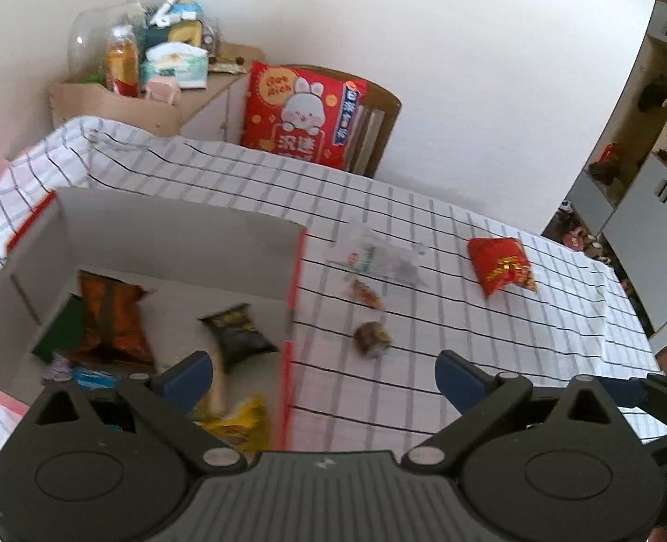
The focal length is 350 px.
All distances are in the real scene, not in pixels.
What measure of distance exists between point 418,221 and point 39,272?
0.52 metres

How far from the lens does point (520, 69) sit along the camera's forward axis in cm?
88.9

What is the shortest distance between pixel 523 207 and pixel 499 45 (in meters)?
0.66

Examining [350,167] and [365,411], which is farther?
[350,167]

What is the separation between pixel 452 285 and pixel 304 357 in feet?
0.77

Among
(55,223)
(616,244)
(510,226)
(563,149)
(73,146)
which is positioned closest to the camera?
(55,223)

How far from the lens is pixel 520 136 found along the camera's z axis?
41.62 inches

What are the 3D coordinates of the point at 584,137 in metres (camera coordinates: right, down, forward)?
(0.959, -0.505, 1.002)

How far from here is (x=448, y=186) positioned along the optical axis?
1.25 meters

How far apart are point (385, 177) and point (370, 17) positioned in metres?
0.59

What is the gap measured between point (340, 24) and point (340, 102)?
0.870ft

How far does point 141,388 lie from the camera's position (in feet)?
0.27

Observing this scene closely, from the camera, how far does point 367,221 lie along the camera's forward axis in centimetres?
51.0

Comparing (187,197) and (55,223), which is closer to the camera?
(55,223)

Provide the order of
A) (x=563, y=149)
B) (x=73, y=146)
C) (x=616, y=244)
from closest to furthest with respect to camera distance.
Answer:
1. (x=73, y=146)
2. (x=563, y=149)
3. (x=616, y=244)

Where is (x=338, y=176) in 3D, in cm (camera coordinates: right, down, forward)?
(0.8, -16.0, 57.7)

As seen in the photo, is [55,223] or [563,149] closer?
[55,223]

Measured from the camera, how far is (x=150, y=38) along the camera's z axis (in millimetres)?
620

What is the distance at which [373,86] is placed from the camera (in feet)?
3.18

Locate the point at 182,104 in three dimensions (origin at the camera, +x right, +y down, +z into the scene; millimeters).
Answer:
(-309, -345, 615)

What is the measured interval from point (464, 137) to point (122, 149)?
1.05 m

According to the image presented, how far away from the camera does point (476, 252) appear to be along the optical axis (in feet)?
1.60

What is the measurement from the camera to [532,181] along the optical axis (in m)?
1.17
